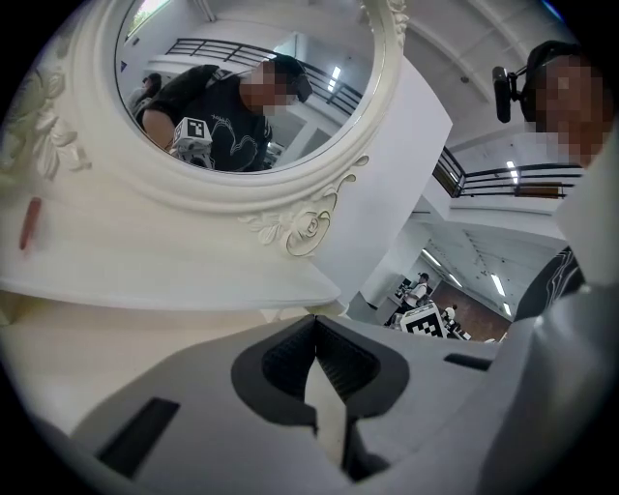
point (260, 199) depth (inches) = 8
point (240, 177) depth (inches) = 7
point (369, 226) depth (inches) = 23
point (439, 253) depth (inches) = 134
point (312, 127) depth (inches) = 79
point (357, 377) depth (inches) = 2
